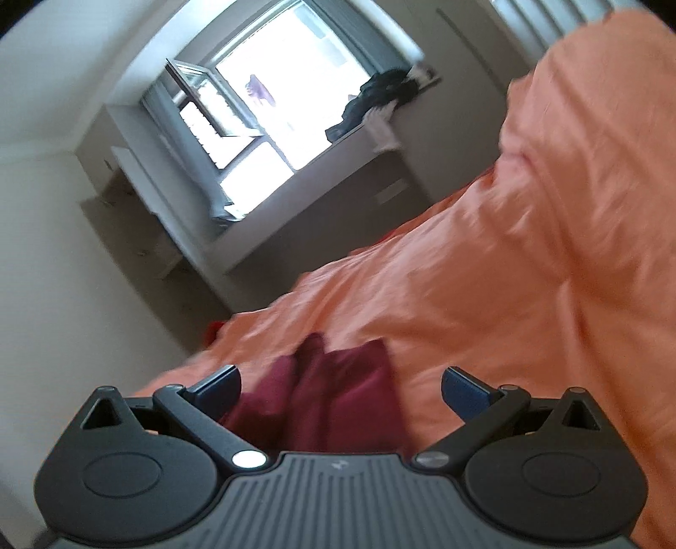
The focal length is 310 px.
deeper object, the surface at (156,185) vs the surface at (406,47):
The surface at (156,185).
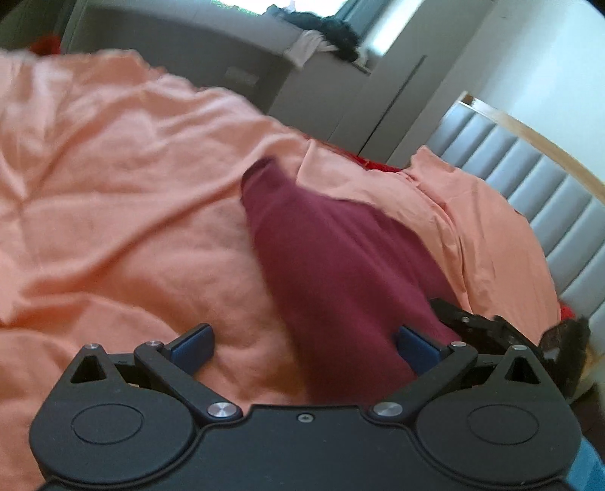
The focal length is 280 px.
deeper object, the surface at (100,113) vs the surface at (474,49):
The surface at (474,49).
